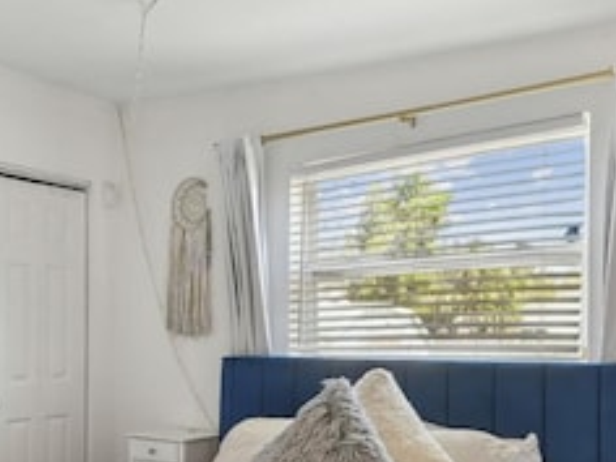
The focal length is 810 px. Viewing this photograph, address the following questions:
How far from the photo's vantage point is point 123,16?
3.31 m

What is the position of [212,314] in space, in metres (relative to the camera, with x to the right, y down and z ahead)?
(-0.50, 0.44, 4.13)

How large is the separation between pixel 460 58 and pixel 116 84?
1.76 m

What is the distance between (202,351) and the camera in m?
4.16

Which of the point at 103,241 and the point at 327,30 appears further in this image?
the point at 103,241

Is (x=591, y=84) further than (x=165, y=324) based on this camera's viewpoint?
No

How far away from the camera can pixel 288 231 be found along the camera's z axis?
398 centimetres

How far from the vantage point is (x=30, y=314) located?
4.05m

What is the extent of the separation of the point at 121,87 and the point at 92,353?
4.72ft

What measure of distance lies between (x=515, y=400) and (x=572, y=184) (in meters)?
0.89

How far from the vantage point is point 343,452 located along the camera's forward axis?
2.48 m

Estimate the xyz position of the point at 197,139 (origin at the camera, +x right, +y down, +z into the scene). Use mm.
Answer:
(-598, -469, 4320)

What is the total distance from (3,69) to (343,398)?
247 centimetres

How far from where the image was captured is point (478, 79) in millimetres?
3548

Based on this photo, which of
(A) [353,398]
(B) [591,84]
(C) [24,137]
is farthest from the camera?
(C) [24,137]

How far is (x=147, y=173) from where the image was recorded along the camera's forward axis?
4472mm

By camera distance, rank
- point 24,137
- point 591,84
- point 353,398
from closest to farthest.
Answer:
1. point 353,398
2. point 591,84
3. point 24,137

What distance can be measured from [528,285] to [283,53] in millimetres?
1485

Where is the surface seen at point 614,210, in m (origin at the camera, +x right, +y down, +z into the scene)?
(1.12, -0.06, 3.06)

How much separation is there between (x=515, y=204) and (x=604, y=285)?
0.52 m

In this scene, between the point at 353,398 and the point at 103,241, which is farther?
the point at 103,241

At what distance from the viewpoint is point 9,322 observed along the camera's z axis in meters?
3.94

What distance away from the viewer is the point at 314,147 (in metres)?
3.94
